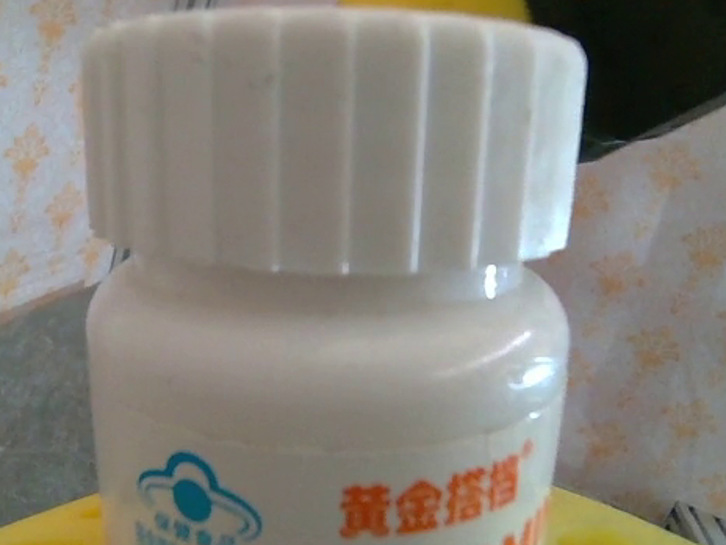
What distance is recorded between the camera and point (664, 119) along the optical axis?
0.522ft

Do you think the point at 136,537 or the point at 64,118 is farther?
the point at 64,118

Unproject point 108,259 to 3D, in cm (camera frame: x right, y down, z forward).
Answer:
(-32.4, -1.7, 76.2)

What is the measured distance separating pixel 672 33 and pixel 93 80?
0.14 meters

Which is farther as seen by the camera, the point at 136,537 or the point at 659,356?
the point at 659,356

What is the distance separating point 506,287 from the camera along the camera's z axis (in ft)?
0.20

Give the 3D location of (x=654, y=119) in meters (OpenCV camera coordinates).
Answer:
(0.074, -0.039, 0.161)

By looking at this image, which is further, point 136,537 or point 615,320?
point 615,320

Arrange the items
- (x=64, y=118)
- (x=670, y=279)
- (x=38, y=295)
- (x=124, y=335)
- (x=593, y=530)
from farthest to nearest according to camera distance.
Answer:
(x=670, y=279)
(x=38, y=295)
(x=64, y=118)
(x=593, y=530)
(x=124, y=335)

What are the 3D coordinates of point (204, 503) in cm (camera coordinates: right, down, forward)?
(-1.4, 2.1, 5.4)

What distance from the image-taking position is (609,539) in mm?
81

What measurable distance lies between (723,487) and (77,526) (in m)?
0.82

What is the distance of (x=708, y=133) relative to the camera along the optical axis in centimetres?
64.9

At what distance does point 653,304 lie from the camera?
0.70m

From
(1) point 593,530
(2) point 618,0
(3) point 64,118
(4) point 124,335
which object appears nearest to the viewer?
(4) point 124,335

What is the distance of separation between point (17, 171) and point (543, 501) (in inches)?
23.29

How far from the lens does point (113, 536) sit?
62 millimetres

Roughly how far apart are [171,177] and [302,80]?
1.5 cm

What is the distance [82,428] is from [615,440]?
587mm

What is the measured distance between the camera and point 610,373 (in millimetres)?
722

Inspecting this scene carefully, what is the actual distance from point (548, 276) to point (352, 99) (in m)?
0.69

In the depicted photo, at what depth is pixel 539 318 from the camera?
0.06 metres

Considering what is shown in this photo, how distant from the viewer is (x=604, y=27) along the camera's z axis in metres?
0.17
